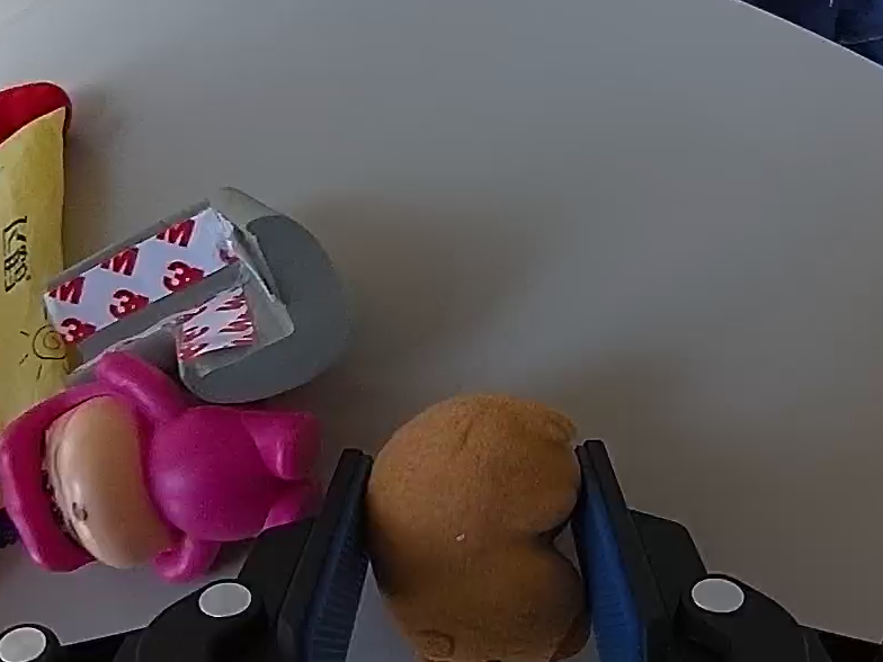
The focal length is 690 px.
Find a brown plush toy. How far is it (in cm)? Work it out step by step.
Location: (479, 530)
Opposite edges: (369, 539), (566, 527)
Size in the image = √((566 − 369)² + (539 − 527)²) = 197 px
Physical size ≈ 3.0 cm
Depth = focal length × physical size ÷ size in the image = 690 × 3.0 ÷ 197 = 10.5 cm
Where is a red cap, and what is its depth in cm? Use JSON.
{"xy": [16, 115], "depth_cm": 20.4}
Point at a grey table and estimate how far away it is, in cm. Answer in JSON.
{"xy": [586, 168], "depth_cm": 18.8}
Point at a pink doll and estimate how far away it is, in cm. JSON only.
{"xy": [159, 473], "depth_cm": 10.6}
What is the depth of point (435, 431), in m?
0.104
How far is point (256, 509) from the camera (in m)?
0.109
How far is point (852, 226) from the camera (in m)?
0.167
